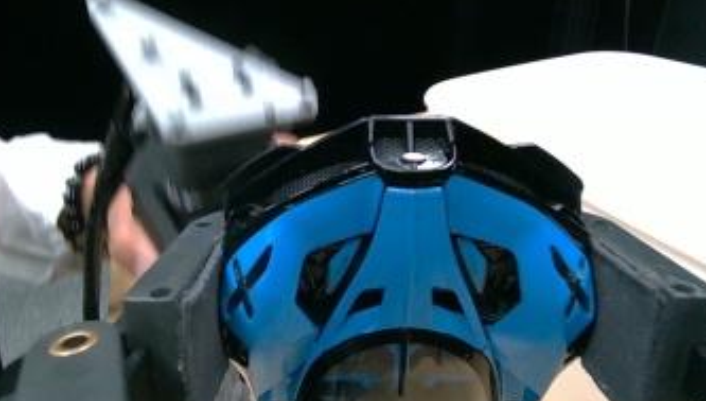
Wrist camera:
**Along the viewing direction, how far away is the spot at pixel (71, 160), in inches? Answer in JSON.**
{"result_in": 11.7}

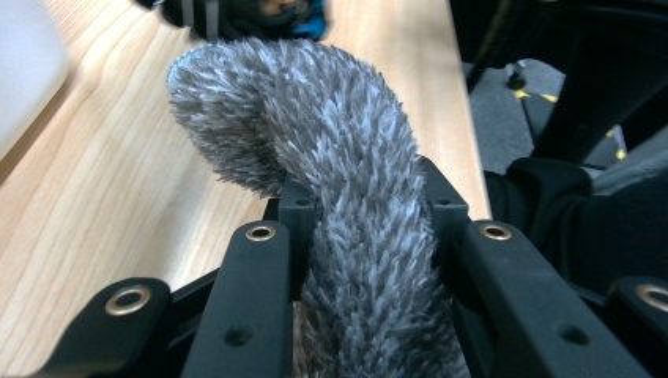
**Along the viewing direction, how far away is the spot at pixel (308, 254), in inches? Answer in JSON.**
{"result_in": 3.3}

